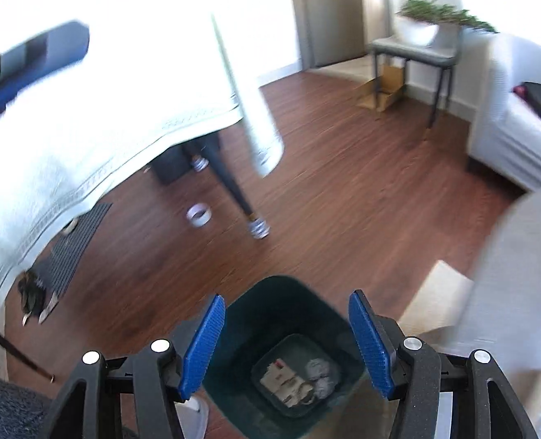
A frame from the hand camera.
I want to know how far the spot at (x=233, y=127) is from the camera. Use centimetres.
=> The depth is 137.9 centimetres.
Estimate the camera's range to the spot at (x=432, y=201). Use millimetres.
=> 773 millimetres or so.
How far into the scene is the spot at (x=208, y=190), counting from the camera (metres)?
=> 1.031 metres or so.
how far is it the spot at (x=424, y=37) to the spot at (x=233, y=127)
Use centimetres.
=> Best guess: 114.4 centimetres.
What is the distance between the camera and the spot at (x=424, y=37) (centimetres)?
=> The spot at (x=424, y=37) sits about 78.5 centimetres away.
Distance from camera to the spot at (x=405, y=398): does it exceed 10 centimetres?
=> No
